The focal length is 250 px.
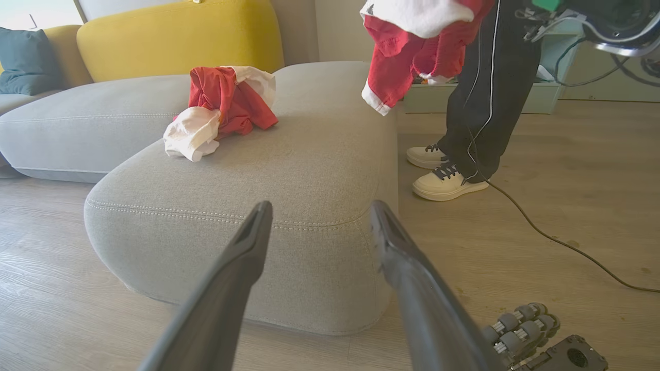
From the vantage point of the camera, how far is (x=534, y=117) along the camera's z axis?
1413 millimetres

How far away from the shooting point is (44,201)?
103.9 centimetres

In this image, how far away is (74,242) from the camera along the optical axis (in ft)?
2.706

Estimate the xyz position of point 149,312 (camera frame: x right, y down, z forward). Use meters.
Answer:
(-0.438, 0.330, 0.606)

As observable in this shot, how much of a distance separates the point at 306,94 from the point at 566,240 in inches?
33.84

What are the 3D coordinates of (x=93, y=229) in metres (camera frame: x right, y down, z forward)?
(-0.420, 0.092, 0.439)

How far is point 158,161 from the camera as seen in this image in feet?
1.545

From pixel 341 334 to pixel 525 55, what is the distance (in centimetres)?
73.3

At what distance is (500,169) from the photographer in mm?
1019

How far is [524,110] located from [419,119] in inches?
24.06

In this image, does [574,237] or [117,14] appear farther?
[117,14]

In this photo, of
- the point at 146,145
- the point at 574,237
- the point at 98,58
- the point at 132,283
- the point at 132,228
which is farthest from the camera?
the point at 98,58

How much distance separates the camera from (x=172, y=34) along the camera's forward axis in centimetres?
117.4

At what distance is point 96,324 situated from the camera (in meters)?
0.582

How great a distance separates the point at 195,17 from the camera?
1.116 meters

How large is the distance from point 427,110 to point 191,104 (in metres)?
1.436

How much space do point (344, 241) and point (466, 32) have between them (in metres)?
0.266

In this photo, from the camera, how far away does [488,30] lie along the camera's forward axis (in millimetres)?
592

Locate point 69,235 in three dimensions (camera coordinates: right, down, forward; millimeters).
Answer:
(-913, 203, 856)

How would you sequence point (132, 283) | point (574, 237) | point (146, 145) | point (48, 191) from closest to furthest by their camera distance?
1. point (132, 283)
2. point (574, 237)
3. point (146, 145)
4. point (48, 191)

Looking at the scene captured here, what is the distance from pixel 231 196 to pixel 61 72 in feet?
5.654

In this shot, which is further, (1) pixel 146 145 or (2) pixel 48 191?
(2) pixel 48 191
